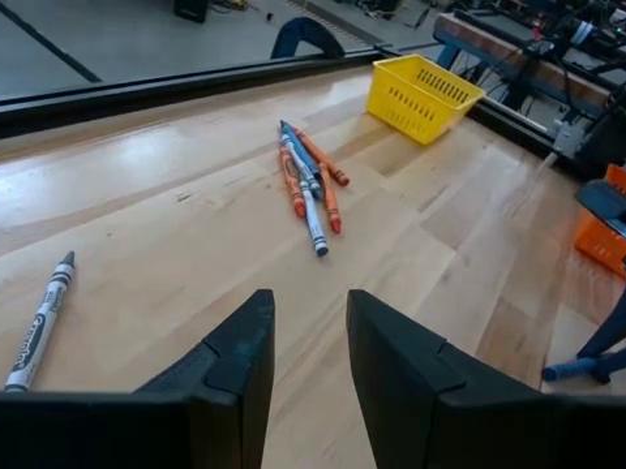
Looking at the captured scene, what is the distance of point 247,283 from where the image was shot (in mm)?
251

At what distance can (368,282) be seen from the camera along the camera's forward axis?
293 mm

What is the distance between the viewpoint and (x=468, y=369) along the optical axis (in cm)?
6.7

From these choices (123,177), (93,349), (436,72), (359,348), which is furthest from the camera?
(436,72)

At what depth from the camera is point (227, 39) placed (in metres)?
3.154

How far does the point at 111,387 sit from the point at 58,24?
2.911 m

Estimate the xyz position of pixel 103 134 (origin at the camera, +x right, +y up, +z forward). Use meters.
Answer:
(-0.159, 0.076, 0.307)

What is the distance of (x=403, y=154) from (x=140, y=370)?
37.5 centimetres

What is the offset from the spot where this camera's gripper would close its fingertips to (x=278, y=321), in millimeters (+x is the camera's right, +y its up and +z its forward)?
(-21, -29, 129)

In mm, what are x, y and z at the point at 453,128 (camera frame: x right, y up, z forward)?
(194, 148, 607)

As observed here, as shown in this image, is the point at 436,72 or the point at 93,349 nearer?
the point at 93,349

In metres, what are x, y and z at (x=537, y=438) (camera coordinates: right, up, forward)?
(0.022, -0.020, 0.043)

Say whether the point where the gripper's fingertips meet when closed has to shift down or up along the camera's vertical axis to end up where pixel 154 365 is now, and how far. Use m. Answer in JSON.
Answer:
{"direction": "down", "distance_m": 0.042}

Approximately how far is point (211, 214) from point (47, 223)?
10.0cm

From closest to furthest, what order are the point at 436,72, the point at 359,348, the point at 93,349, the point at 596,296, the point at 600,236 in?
the point at 359,348 < the point at 93,349 < the point at 596,296 < the point at 600,236 < the point at 436,72

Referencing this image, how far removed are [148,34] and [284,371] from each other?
10.054 feet

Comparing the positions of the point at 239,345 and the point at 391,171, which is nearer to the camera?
the point at 239,345

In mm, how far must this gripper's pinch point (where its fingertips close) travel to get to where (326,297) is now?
158

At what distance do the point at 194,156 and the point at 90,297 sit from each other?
0.158 m

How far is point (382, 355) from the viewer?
79 mm

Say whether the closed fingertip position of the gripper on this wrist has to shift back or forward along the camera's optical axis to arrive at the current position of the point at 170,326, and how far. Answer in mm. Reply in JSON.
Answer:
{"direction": "forward", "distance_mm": 99}

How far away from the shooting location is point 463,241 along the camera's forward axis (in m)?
0.382

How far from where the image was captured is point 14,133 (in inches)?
10.60

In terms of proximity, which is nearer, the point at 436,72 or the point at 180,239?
the point at 180,239

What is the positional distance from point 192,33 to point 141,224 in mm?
3205

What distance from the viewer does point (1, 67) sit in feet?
5.947

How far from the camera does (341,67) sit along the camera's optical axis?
0.624m
